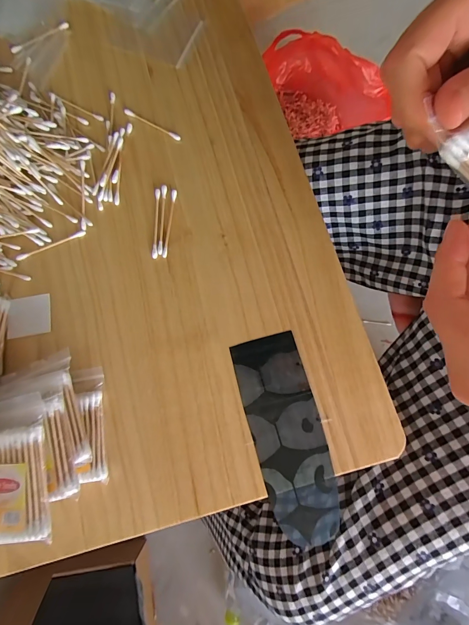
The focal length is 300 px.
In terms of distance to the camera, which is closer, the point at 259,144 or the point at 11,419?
the point at 11,419

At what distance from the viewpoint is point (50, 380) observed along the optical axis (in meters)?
0.246

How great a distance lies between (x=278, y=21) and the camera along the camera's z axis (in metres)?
1.143

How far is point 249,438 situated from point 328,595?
0.544ft

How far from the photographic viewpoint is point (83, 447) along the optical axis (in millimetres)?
239

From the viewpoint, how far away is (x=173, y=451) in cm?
26.3

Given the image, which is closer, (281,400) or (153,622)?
(281,400)

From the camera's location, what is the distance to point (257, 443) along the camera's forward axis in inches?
10.30

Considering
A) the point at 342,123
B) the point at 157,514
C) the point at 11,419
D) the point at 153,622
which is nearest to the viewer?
the point at 11,419

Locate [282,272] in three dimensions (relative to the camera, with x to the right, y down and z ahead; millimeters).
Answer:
(47, -39, 292)

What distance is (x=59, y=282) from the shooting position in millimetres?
298

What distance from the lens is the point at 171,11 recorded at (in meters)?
0.360

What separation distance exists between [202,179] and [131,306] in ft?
0.494

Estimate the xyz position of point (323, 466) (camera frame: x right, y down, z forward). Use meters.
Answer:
(0.076, 0.131, 0.257)

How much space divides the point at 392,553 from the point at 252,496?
0.459 ft

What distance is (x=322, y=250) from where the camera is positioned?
0.973 ft

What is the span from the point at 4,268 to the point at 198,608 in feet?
2.816

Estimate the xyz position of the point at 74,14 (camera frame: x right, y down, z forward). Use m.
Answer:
(-0.191, -0.355, 0.360)

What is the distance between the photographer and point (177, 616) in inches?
26.98

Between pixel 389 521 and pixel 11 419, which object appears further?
pixel 389 521

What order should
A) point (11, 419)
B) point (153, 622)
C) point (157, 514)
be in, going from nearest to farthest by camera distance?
point (11, 419)
point (157, 514)
point (153, 622)

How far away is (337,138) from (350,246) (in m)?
0.120

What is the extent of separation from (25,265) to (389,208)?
376 mm
